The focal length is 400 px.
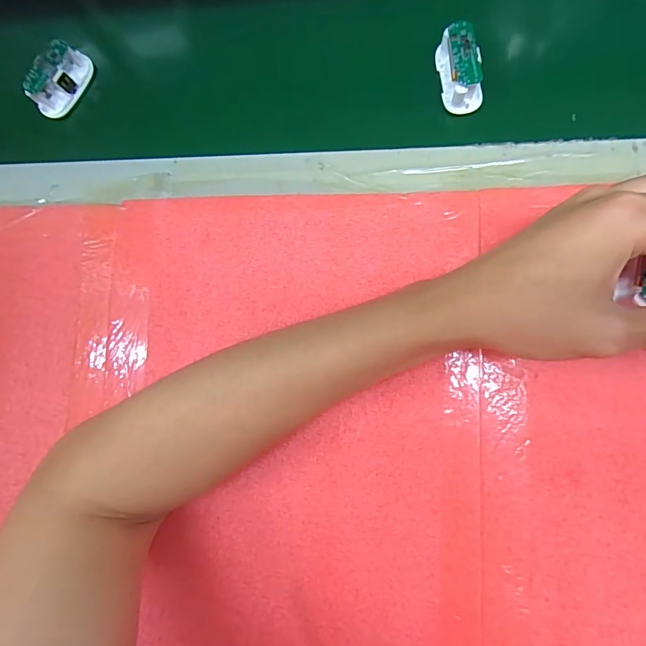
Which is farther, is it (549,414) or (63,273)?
(63,273)

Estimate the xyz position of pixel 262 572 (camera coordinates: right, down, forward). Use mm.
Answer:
(-40, 165, 265)

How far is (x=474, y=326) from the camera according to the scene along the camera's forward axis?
0.204m

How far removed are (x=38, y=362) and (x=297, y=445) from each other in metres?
0.204

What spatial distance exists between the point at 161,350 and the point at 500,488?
24.6 cm

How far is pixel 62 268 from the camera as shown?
0.303 m

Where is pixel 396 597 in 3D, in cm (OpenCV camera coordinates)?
(4.7, 17.4, 25.4)

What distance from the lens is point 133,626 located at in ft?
0.641

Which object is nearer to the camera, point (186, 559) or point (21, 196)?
point (186, 559)

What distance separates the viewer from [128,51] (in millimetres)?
717

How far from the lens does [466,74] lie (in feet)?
0.896

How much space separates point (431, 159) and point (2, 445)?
1.239 ft

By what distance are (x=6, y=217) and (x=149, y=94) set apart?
604mm

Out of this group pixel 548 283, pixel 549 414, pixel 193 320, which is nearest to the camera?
pixel 548 283

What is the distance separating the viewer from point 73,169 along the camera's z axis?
1.051 ft

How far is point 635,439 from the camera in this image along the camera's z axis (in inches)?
9.66

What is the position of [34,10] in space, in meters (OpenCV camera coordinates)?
(-0.424, -0.458, 0.589)

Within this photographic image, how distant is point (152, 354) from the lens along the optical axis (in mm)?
291

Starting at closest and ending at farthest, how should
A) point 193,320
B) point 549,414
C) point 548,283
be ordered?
point 548,283, point 549,414, point 193,320

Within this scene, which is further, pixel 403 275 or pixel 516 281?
pixel 403 275

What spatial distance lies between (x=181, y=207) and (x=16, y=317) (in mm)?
151

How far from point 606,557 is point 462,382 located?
0.429 ft

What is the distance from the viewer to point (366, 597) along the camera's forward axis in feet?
0.840
